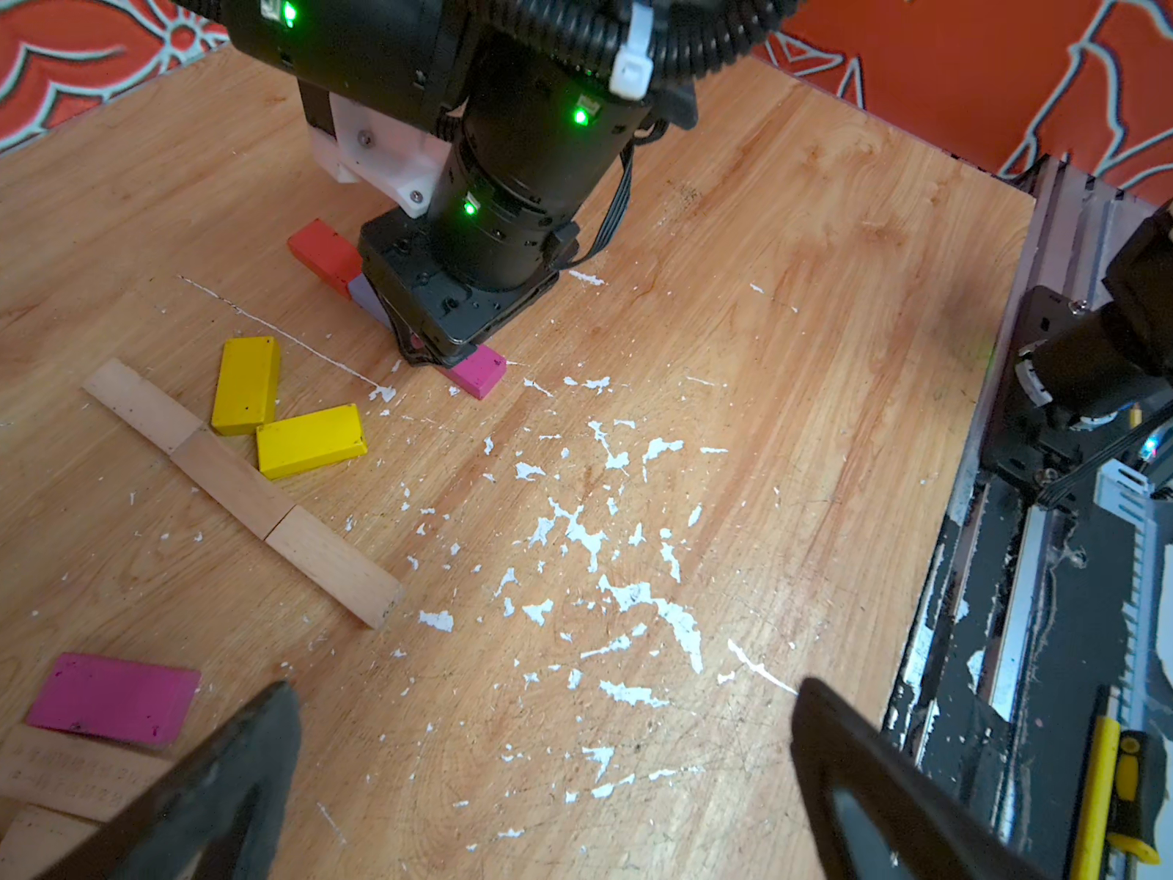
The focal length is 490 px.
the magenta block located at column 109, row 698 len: 6.5 cm
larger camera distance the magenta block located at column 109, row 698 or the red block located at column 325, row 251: the red block
